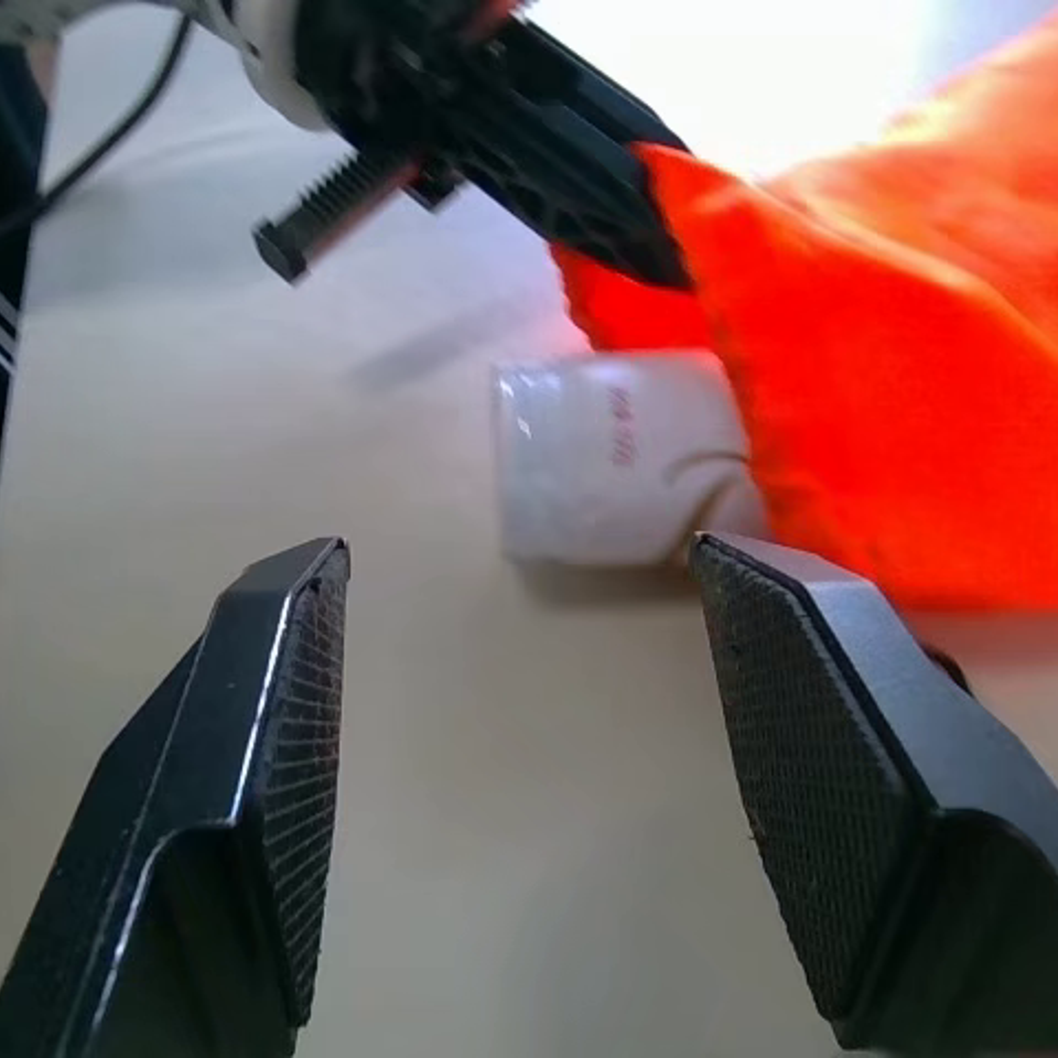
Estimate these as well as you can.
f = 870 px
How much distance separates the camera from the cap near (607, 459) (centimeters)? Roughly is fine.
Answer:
I'd say 17 centimeters.
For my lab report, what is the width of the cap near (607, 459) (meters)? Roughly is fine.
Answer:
Around 0.05 meters across.
